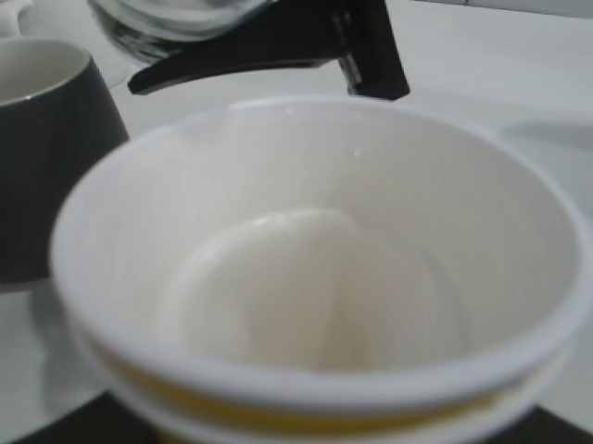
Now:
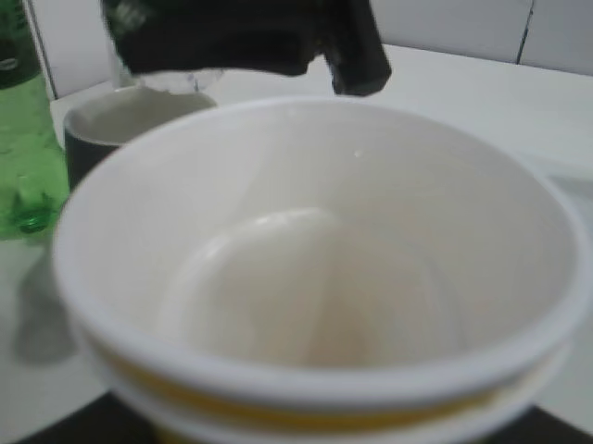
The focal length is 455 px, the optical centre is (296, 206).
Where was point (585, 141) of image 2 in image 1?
[538, 82]
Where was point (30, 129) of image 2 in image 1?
out of view
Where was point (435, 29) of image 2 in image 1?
out of view
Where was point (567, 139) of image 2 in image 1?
[519, 80]
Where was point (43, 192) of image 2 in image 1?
out of view
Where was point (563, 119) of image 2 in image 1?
[515, 60]
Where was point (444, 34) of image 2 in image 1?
out of view
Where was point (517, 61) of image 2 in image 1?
[466, 2]
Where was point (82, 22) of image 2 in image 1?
out of view
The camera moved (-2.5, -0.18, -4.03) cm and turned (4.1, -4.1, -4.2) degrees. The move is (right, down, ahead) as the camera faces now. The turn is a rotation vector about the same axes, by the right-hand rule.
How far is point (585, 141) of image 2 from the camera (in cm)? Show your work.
Same point in image 1: (538, 82)
Lens distortion: small
Corrected for the turn = (538, 82) rotated by (-4.1, 4.1, 4.2) degrees = (585, 131)
Disparity in y = 131 - 141 = -10 px
Pixels from centre = 131 - 206 = -75 px
Depth = (focal length * move down - pixels from centre * move ahead) / disparity = (455 * (-0.18) - (-75) * (-4.03)) / (-10) = (-81.9 - 302.25) / (-10) = -384.15 / (-10) = 38.4 cm
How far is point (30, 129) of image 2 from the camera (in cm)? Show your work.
Same point in image 1: out of view, so can't triangulate
Estimated depth ≈ 26.1 cm
